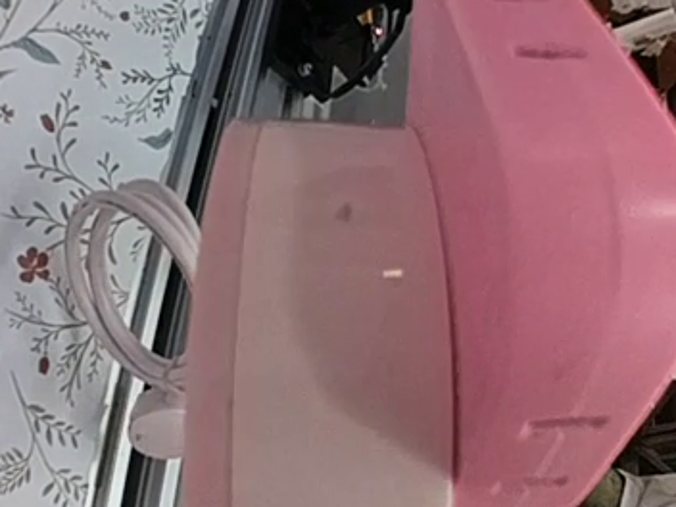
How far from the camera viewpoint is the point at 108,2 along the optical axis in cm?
37.3

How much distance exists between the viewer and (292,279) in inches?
2.64

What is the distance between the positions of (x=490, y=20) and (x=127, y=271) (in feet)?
1.014

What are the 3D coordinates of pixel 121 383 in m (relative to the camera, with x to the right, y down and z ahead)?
(-0.110, 0.067, 0.320)

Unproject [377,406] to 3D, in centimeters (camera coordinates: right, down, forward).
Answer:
(0.4, 1.5, 6.3)

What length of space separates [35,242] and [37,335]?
0.046 meters

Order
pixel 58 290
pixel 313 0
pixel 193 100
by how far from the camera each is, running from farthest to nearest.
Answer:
pixel 313 0, pixel 193 100, pixel 58 290

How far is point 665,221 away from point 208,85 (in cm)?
41.4

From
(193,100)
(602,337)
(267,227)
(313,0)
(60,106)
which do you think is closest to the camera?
(602,337)

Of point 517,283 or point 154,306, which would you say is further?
point 154,306

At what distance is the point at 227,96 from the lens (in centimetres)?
44.0

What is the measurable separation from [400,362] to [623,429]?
0.91 inches

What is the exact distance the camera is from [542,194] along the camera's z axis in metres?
0.048

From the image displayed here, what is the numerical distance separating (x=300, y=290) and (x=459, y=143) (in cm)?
2.2

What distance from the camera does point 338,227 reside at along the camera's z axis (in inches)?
2.78

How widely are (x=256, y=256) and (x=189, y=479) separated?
0.024m

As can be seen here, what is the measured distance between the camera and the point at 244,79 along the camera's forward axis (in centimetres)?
45.9

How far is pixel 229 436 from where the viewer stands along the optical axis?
2.43 inches

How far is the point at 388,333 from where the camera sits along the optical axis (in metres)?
0.065

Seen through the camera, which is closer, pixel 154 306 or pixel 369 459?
pixel 369 459

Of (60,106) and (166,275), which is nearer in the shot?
(60,106)

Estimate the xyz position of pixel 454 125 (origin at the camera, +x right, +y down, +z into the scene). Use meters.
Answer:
(0.012, -0.013, 0.064)

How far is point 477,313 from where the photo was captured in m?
0.059
